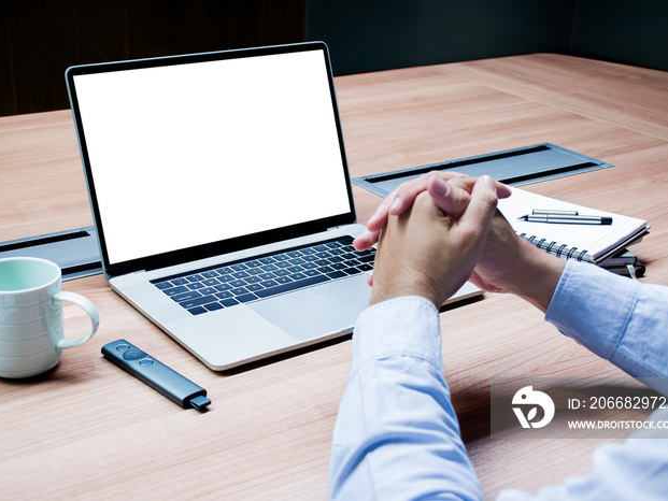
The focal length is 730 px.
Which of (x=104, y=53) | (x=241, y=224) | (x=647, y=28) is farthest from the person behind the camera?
(x=647, y=28)

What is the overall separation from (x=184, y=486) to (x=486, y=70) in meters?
2.00

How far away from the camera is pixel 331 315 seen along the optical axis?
92 cm

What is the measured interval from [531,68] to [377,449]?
208cm

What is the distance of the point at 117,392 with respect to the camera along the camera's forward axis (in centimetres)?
78

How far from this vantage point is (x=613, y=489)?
490 millimetres

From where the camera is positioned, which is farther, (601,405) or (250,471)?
(601,405)

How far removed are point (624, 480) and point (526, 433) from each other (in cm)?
27

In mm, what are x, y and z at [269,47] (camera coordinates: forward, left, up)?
(1126, 100, 313)

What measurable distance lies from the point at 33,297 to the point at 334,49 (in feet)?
9.39

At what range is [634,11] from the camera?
3724 millimetres

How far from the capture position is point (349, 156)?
1.57m

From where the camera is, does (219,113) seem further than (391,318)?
Yes

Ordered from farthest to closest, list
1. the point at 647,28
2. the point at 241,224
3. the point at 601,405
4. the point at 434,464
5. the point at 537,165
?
the point at 647,28 → the point at 537,165 → the point at 241,224 → the point at 601,405 → the point at 434,464

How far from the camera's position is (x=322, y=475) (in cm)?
68

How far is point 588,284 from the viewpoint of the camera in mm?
849

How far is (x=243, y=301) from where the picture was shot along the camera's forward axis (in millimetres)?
937

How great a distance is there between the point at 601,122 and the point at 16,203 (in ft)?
4.66

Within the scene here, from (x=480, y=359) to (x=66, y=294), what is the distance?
481 mm

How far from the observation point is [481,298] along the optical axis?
102 centimetres

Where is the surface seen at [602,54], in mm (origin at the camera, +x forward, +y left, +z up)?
(4000, -1463, 1069)

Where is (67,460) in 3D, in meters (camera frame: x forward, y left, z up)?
(0.68, 0.25, -0.20)

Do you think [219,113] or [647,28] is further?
[647,28]
